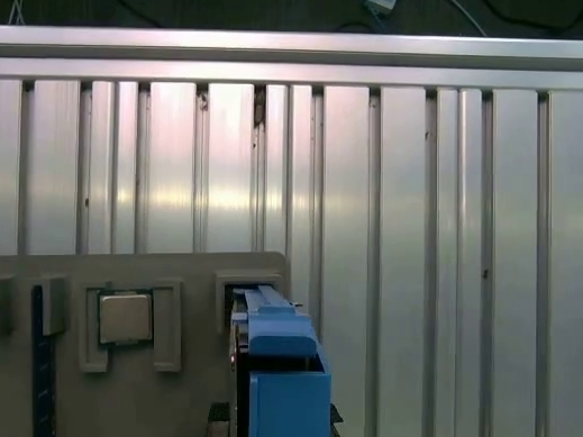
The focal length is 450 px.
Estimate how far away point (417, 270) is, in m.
0.31
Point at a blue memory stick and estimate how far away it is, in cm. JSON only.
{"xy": [42, 371], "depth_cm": 27.9}
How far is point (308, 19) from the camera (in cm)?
115.3
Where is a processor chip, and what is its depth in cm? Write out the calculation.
Location: (126, 317)
Endpoints: (100, 318), (151, 318)
Span in pixels = 151 - 100 = 51 px
Actual span ≈ 3.2 cm
Depth = focal length * actual span / span in pixels = 450 * 3.2 / 51 = 28.2 cm
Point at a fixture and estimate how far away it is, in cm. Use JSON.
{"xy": [165, 426], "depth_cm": 29.3}
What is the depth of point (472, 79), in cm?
31.0
